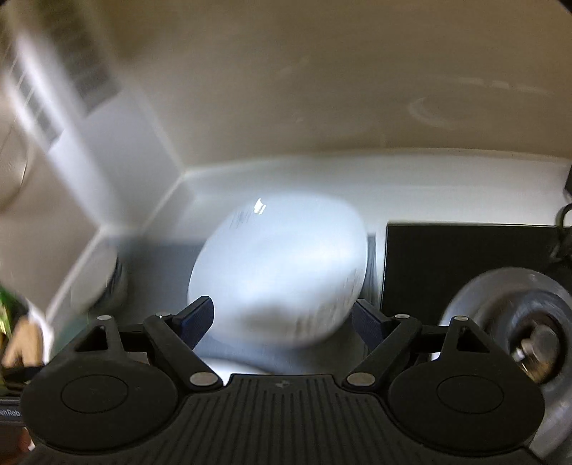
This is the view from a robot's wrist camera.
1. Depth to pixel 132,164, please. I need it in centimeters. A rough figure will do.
34 cm
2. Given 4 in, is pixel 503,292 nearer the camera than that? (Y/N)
N
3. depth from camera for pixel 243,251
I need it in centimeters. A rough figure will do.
33 cm
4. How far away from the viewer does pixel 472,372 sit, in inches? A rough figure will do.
2 in
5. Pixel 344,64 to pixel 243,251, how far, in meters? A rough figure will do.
0.27 m
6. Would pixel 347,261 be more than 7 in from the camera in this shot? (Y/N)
Y
